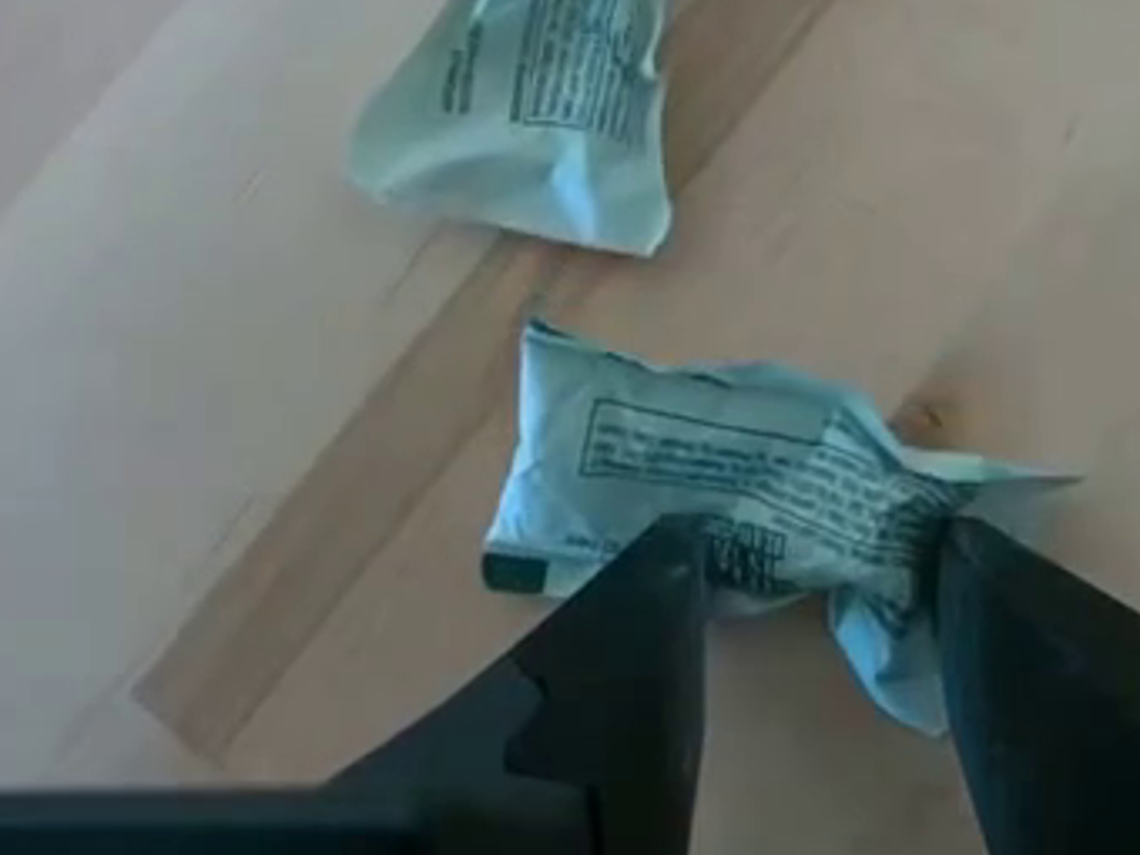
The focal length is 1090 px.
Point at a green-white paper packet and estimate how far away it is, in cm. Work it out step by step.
Pixel: (756, 447)
Edge pixels: (729, 613), (807, 377)
Size in pixels = sqrt((807 - 729)^2 + (613 - 377)^2) = 249 px
True size ≈ 2.4 cm
Distance from the camera = focal length * true size / size in pixels = 1090 * 2.4 / 249 = 10.5 cm
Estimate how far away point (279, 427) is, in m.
0.111
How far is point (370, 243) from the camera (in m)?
0.113
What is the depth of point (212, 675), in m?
0.109
